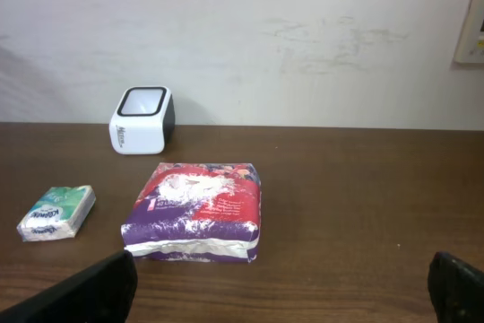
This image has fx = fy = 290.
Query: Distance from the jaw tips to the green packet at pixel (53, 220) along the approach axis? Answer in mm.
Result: Close to 192 millimeters.
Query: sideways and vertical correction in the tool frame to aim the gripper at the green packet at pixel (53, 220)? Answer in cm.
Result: Move 25 centimeters left and 12 centimeters down.
